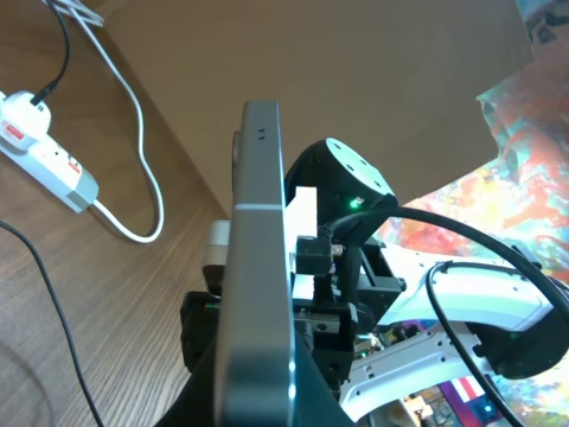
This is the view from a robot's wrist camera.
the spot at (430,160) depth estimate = 94 centimeters
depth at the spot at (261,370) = 6 centimeters
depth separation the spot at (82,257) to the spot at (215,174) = 51 centimeters
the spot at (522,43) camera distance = 85 centimeters
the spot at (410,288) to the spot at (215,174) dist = 70 centimeters
